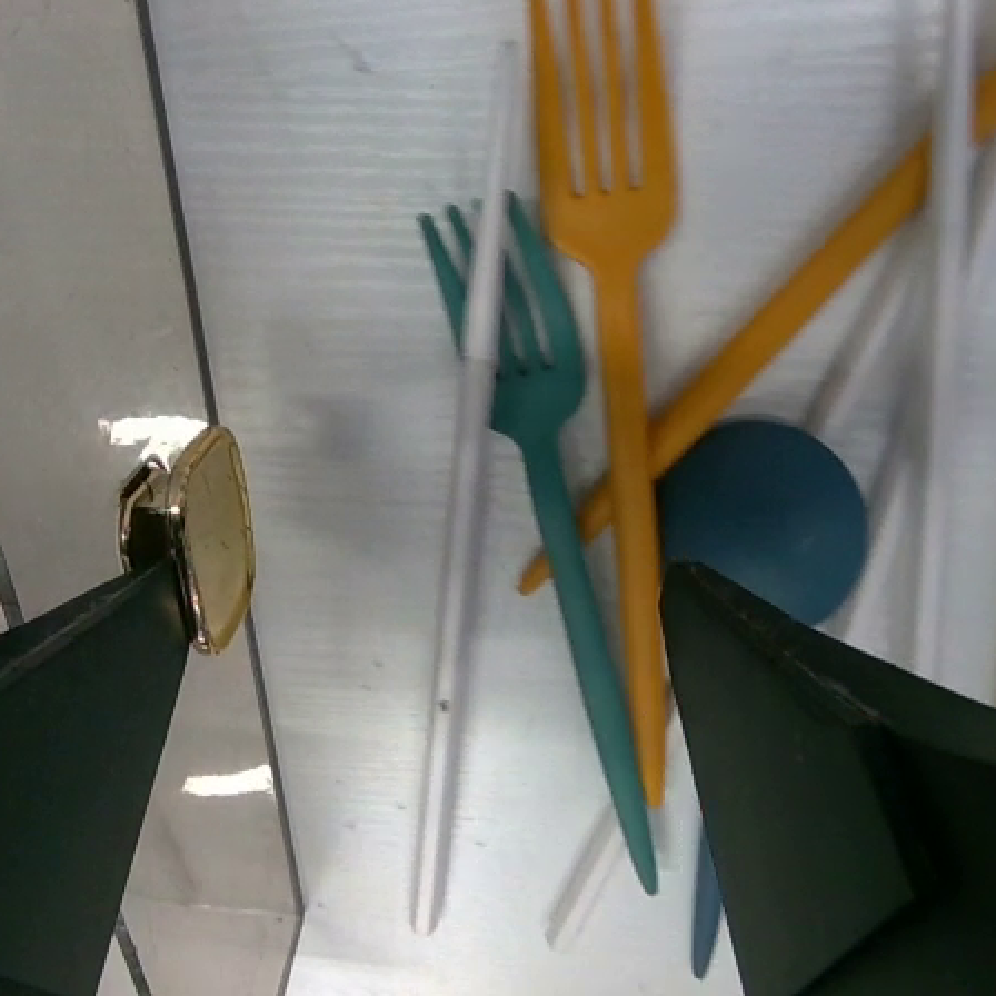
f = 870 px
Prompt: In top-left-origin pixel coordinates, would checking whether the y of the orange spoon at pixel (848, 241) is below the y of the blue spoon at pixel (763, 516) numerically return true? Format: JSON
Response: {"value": "yes"}

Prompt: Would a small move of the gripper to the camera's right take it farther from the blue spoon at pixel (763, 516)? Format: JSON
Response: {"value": "no"}

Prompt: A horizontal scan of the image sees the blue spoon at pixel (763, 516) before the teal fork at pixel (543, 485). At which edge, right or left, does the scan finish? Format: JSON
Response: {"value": "left"}

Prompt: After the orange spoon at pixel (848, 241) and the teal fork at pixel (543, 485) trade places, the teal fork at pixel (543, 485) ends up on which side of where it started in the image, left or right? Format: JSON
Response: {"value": "right"}

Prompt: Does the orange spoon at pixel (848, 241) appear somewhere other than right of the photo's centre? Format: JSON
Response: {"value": "no"}

